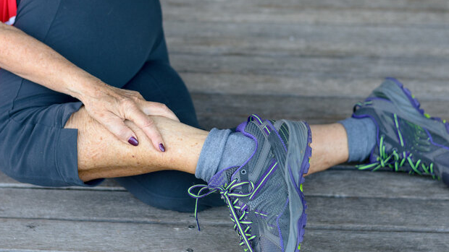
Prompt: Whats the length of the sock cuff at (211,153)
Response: It's 0.09 meters long.

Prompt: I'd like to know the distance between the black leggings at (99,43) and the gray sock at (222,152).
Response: approx 0.31 meters

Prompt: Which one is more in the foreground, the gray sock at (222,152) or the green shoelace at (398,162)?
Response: The gray sock, I think.

